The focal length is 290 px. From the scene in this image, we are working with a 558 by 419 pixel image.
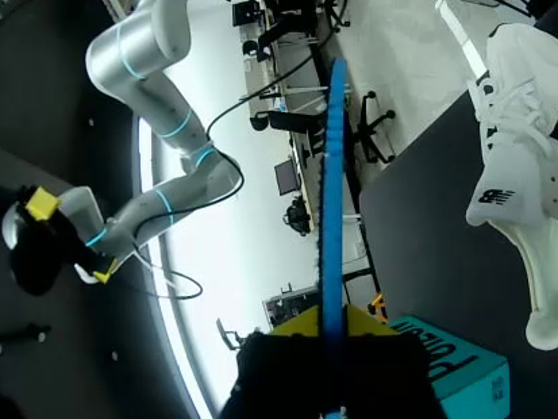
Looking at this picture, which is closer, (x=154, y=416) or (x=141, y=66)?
(x=141, y=66)

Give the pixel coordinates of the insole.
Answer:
[334,199]

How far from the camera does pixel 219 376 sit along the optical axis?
3.072 m

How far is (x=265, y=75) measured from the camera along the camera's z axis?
3384mm

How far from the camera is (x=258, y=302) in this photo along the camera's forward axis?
3166 mm

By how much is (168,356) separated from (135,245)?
296.6 cm

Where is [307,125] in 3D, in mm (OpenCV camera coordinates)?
(219, -689, 2250)

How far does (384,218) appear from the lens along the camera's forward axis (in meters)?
0.745

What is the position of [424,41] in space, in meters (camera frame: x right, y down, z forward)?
(0.841, -1.037, 1.343)

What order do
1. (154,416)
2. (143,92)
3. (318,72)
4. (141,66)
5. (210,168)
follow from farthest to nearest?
(318,72) > (154,416) > (210,168) > (143,92) > (141,66)

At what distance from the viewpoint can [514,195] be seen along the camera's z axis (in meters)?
0.135

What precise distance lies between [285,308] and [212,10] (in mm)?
4483

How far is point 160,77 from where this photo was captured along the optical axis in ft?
1.525

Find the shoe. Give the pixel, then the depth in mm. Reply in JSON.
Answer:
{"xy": [553, 193], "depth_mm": 120}

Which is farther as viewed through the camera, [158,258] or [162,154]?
[162,154]

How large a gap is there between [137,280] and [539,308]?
3.526m

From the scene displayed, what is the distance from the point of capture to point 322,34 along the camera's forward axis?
3.294 meters

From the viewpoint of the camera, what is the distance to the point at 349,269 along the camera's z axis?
325.1cm

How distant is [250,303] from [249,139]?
193.4 centimetres
